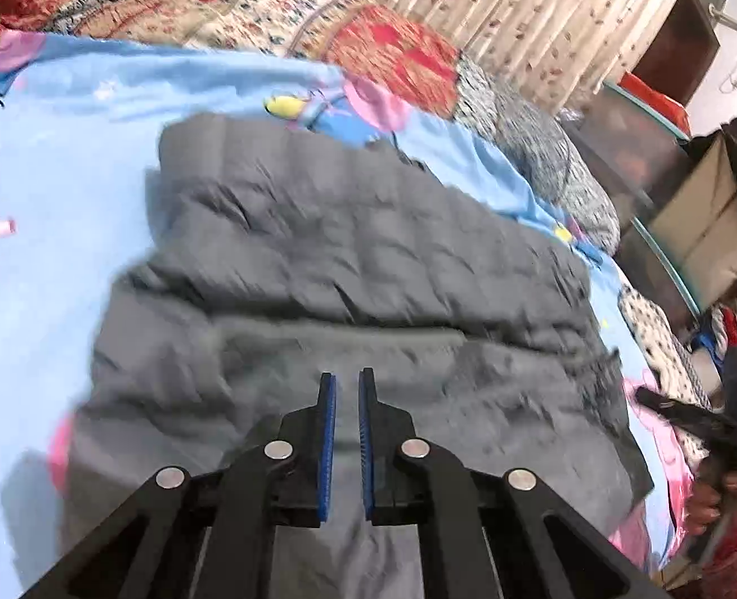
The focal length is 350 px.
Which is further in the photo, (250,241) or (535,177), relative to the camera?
(535,177)

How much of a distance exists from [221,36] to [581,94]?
146.5cm

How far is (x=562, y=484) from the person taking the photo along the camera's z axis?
198 millimetres

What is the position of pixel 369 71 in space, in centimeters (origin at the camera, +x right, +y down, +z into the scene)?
(0.7, -34.0, 43.8)

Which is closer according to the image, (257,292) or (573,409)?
(257,292)

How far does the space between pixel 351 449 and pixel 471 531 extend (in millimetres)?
118

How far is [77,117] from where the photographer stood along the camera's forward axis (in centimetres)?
24.0

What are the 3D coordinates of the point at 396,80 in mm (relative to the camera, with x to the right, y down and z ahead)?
(50, -343, 465)

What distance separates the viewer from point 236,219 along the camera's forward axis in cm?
19.1

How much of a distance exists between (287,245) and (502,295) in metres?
0.170

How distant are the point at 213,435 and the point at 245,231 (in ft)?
0.384

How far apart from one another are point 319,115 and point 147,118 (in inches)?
8.45

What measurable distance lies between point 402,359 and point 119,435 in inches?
6.41

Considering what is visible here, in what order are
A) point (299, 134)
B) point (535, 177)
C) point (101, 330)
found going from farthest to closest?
point (535, 177)
point (299, 134)
point (101, 330)

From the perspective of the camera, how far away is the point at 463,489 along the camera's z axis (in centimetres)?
6.4

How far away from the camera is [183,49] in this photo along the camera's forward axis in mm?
316

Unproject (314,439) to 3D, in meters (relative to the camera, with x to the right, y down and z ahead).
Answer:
(-0.013, 0.036, 0.084)

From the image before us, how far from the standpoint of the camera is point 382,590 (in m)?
0.117

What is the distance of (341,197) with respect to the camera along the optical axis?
9.33 inches

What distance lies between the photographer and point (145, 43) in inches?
11.56

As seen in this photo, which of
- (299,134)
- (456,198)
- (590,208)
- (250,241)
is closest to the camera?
(250,241)

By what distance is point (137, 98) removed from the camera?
290mm

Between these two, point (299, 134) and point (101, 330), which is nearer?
point (101, 330)
